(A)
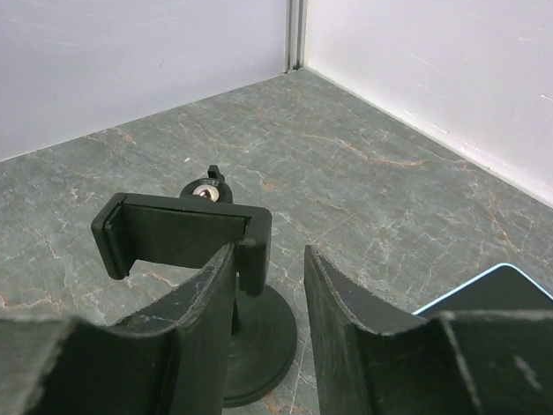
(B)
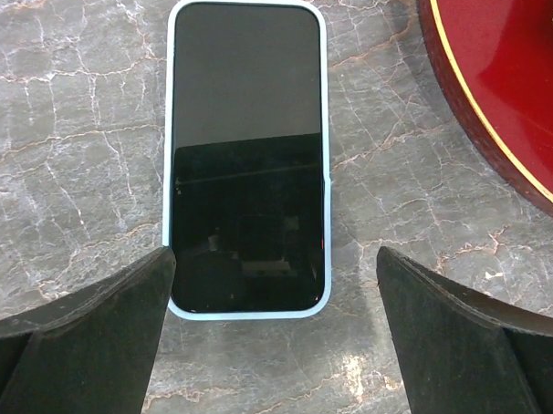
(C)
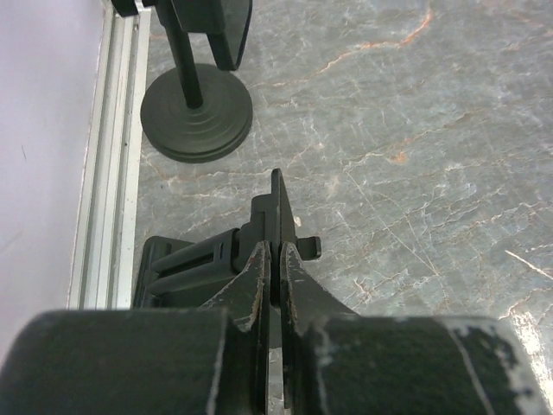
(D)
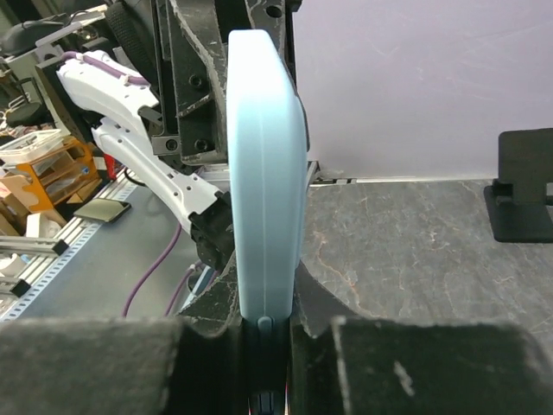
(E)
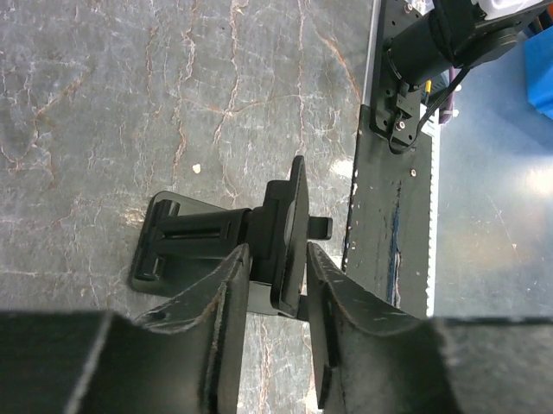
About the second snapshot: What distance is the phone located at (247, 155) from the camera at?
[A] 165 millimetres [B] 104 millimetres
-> [A]
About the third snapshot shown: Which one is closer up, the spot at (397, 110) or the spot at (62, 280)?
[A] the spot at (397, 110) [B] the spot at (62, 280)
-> [B]
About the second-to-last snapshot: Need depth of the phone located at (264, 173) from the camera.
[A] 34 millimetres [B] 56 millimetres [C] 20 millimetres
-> [B]
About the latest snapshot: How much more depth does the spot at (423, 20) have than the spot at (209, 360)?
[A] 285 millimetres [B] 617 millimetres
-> [A]
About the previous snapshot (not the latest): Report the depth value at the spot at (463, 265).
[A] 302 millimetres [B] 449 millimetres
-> [B]
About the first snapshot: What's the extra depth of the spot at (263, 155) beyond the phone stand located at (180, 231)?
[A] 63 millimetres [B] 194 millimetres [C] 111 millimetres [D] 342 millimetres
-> [D]
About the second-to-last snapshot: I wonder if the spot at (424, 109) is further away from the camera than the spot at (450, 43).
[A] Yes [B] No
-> [A]
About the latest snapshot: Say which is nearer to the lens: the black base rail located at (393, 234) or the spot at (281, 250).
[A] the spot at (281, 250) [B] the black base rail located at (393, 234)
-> [A]
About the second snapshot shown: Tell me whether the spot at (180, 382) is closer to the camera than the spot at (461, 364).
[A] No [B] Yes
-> [A]
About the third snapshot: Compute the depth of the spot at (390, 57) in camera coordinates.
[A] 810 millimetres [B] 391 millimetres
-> [B]
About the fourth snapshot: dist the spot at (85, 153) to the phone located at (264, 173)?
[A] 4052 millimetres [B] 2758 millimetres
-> [B]
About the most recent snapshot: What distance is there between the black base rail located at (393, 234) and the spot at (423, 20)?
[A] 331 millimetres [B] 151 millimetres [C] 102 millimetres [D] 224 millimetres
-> [D]
